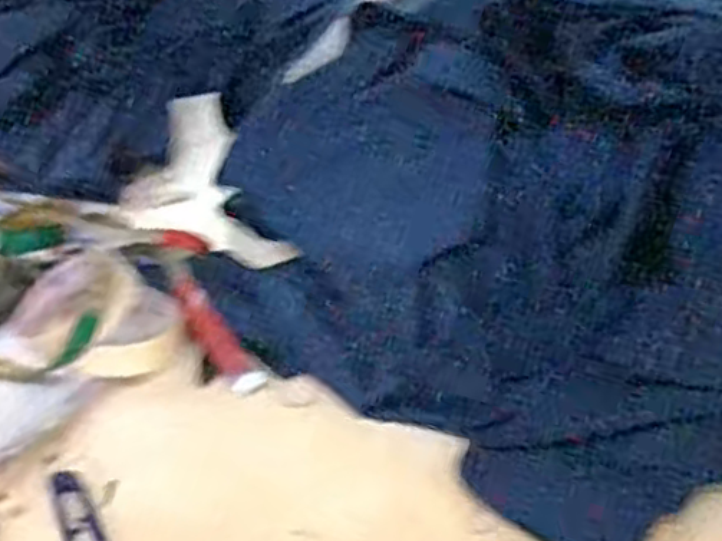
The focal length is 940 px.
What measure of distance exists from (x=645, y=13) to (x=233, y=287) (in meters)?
0.362

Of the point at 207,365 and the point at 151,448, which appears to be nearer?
the point at 151,448

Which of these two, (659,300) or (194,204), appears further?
(194,204)

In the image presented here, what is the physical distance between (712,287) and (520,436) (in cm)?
15.1

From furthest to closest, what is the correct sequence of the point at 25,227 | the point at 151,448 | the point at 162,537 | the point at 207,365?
the point at 25,227 > the point at 207,365 > the point at 151,448 > the point at 162,537

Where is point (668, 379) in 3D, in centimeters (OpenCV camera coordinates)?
(17.7, 6.3, 55.6)

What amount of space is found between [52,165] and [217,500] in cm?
43.4

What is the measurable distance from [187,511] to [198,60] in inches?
22.18

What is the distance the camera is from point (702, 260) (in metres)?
0.591

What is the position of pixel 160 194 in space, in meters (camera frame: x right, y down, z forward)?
(-0.177, -0.067, 0.813)

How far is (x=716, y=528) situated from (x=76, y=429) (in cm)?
36.8

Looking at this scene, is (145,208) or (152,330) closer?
(152,330)

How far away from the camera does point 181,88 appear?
93.6 centimetres

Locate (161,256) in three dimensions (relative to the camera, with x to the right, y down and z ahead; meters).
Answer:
(-0.146, -0.011, 0.678)

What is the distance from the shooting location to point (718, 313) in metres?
0.568

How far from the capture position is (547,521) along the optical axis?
504 millimetres

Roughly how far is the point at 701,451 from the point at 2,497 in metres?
0.392

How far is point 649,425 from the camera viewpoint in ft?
1.767

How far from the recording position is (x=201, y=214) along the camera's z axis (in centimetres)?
77.4

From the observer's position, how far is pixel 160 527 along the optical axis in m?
0.509

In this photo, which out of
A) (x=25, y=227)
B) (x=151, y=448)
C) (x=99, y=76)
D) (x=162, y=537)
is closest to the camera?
(x=162, y=537)

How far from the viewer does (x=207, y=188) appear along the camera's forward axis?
2.694 feet

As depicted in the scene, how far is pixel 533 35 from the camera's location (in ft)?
2.345
